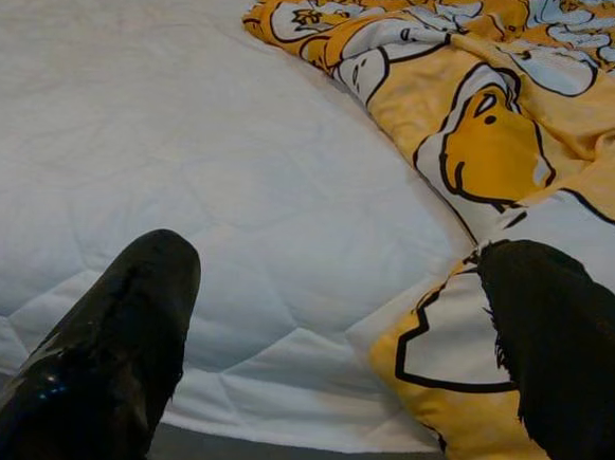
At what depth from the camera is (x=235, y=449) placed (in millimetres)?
388

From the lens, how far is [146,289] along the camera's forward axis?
0.246ft

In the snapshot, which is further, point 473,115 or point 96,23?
point 96,23

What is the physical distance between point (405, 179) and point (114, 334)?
1.251 feet

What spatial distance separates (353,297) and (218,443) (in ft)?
0.608

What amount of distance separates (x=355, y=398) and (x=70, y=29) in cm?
78.6

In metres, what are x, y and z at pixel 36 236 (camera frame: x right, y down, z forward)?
(-0.238, 0.006, 0.377)

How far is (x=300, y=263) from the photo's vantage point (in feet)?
1.157

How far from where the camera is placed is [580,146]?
1.370 feet

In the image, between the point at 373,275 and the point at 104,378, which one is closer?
the point at 104,378

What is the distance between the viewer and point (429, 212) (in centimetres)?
38.4

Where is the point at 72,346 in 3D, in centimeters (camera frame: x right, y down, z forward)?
(-3.3, 1.6, 6.0)

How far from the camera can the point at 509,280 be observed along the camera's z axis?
0.297ft

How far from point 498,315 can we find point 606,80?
515 millimetres

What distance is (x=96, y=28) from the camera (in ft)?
2.498

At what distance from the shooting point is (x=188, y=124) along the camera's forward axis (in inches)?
19.72

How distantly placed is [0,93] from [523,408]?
67.4cm

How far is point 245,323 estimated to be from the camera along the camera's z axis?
0.343m

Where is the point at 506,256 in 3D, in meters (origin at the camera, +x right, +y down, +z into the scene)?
(0.044, 0.006, 0.095)

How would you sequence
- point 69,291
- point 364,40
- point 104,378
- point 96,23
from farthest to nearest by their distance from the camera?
point 96,23
point 364,40
point 69,291
point 104,378

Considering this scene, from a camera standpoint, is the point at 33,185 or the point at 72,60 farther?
the point at 72,60

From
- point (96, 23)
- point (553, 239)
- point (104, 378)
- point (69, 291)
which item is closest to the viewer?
point (104, 378)

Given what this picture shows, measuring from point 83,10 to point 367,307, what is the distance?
864 mm
